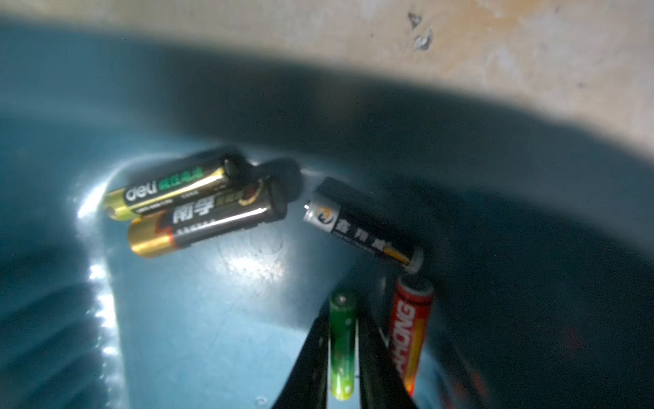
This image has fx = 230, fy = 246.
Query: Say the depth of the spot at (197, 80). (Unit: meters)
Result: 0.072 meters
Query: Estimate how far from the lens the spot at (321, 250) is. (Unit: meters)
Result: 0.084 meters
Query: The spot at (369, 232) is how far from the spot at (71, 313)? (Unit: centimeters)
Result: 11.1 centimeters
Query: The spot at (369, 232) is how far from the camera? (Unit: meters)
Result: 0.072 meters
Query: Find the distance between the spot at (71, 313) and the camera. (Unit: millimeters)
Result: 83 millimeters
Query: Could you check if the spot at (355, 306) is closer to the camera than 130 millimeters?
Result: yes
